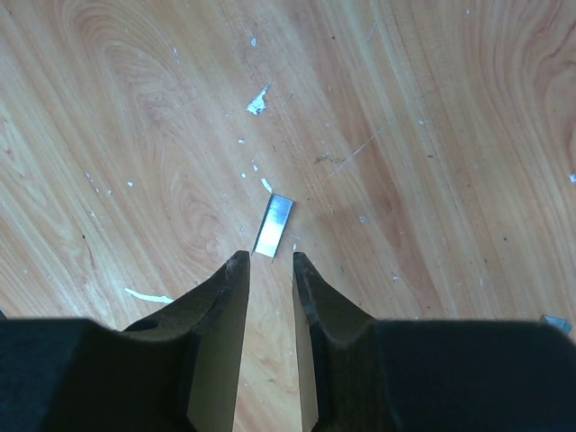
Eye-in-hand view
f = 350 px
Which object has the greater depth, the point at <395, 42> or the point at <143, 300>? Tell me briefly.

It would be the point at <143, 300>.

From the camera, how far is the point at <327, 210> in cm? Tell me briefly.

Around 18.9 centimetres.

What's the camera's distance to the point at <518, 220> in cm? Tell me briefly.

I'd estimate 17.8 centimetres.

How far is the point at <518, 220> from the point at <285, 193> in cm? Tell me briefly.

Close to 12.1 centimetres.

Check: the point at <285, 193> nearer than 8 centimetres to camera? (yes/no)

No

Tell me the distance from the viewpoint to the point at <314, 122>. (Unit: cm) Tell me briefly.

17.5 centimetres.

How far away does the point at <379, 181> sit from the point where this was shot in cm? Tell me briefly.

Looks like 18.1 centimetres.

